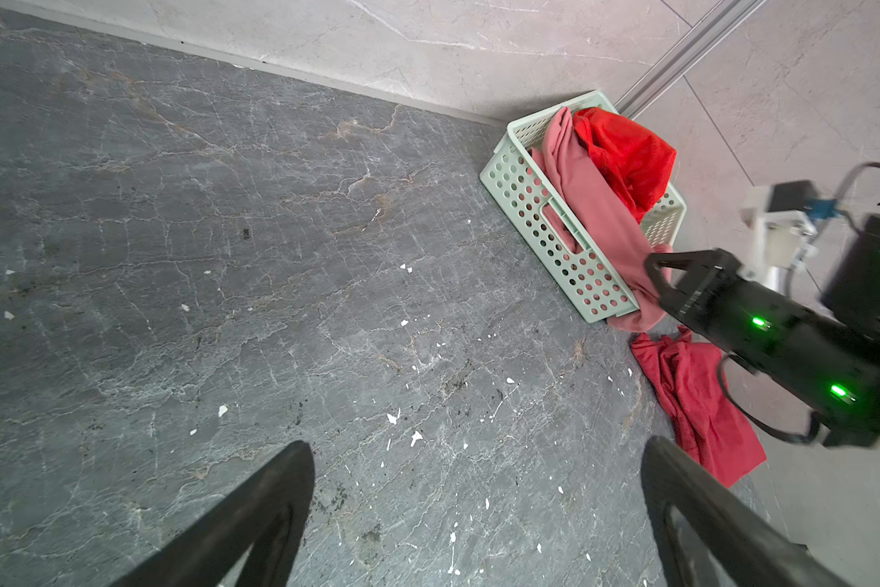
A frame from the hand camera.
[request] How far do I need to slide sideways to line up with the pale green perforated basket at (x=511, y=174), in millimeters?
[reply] right 43 mm
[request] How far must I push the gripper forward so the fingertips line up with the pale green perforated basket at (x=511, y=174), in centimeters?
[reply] around 35.0 cm
